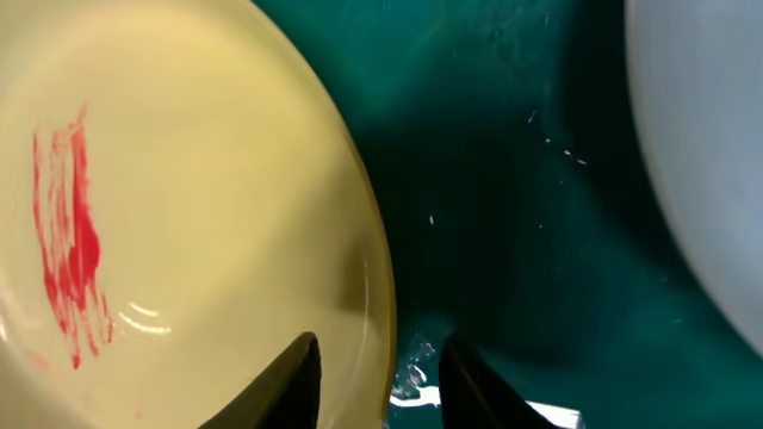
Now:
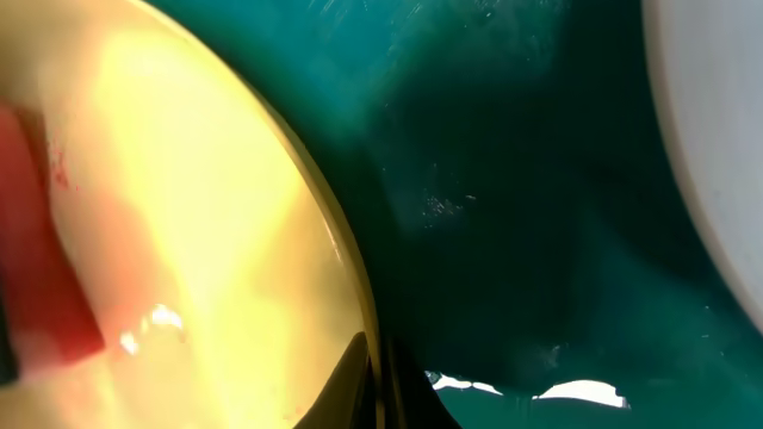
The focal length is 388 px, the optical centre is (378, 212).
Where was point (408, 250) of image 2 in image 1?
[415, 232]
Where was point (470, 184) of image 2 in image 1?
[473, 174]
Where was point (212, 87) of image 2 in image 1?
[246, 77]
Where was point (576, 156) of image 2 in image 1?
[564, 155]
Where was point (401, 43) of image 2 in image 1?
[421, 51]
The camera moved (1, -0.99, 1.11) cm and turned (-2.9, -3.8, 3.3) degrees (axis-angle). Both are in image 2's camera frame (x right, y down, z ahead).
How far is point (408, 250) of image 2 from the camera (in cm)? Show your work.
In image 1: (415, 232)
Lens distortion: small
Corrected for the turn = (415, 232) rotated by (2.9, 3.8, -3.3) degrees = (442, 210)
Disparity in y = 210 - 250 = -40 px
Pixels from centre = 210 - 212 = -2 px
Depth = (focal length * move down - pixels from centre * move ahead) / disparity = (388 * (-0.99) - (-2) * 1.11) / (-40) = (-384.12 - (-2.22)) / (-40) = -381.9 / (-40) = 9.5 cm
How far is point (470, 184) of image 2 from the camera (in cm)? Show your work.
In image 1: (473, 174)
Lens distortion: small
Corrected for the turn = (473, 174) rotated by (2.9, 3.8, -3.3) degrees = (498, 147)
Disparity in y = 147 - 184 = -37 px
Pixels from centre = 147 - 212 = -65 px
Depth = (focal length * move down - pixels from centre * move ahead) / disparity = (388 * (-0.99) - (-65) * 1.11) / (-37) = (-384.12 - (-72.15)) / (-37) = -311.97 / (-37) = 8.4 cm
